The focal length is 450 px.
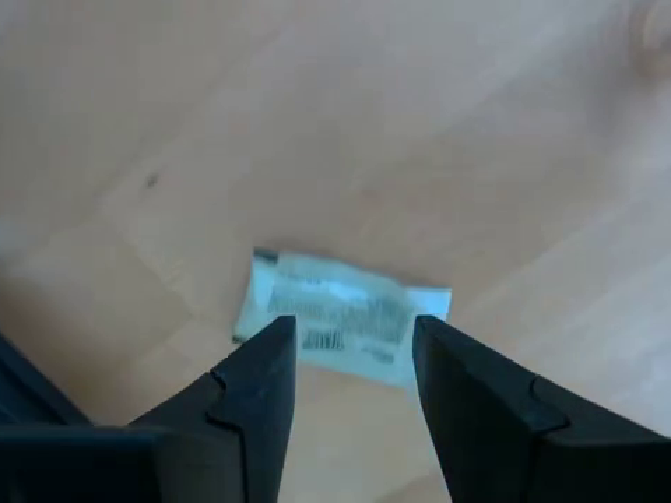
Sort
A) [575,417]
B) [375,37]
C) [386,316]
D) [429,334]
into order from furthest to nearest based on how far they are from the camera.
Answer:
[386,316] → [375,37] → [429,334] → [575,417]

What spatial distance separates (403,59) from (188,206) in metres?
0.070

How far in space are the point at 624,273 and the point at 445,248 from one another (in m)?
0.056

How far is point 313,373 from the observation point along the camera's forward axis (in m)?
0.151

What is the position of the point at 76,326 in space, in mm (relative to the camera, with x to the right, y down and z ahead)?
(-80, 23, 132)

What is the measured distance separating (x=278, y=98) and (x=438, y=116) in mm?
43

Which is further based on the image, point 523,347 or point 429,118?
point 523,347

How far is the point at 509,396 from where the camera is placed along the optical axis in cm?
6.7

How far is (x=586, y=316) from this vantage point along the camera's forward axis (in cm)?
14.7

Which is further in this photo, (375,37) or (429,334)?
(375,37)

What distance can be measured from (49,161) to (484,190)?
0.397 ft

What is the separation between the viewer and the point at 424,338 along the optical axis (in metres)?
0.095

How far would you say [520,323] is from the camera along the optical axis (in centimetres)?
14.5

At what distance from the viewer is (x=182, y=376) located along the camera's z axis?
0.470 feet

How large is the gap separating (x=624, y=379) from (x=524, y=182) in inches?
3.10

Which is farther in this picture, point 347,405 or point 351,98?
point 347,405

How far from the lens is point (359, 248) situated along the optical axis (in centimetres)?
13.3

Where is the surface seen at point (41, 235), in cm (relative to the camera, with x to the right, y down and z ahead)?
(-8.5, -0.5, 12.3)

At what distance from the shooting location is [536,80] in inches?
4.84

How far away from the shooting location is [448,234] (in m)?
0.134

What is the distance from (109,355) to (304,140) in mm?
90

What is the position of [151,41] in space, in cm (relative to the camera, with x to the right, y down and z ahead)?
(-4.7, -5.3, 11.1)

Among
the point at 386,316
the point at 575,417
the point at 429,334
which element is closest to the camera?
the point at 575,417
